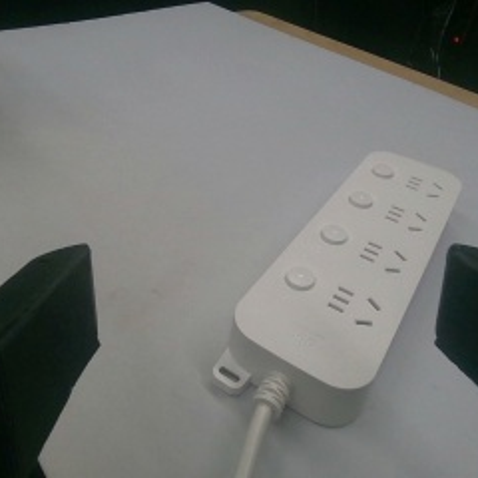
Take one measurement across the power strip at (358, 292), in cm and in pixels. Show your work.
Real span ≈ 6.4 cm
Opposite edges: (281, 256), (402, 312)
Span in the image = √((402 - 281)² + (312 - 256)²) = 133 px
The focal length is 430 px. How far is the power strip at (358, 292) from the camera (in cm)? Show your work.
Depth = focal length · real span / span in the image = 430 · 6.4 / 133 = 20.7 cm
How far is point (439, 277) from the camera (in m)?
0.266
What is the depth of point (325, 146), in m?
0.385
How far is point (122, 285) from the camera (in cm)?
24.7
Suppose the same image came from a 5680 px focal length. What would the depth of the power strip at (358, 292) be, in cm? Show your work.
Depth = focal length · real span / span in the image = 5680 · 6.4 / 133 = 273.3 cm
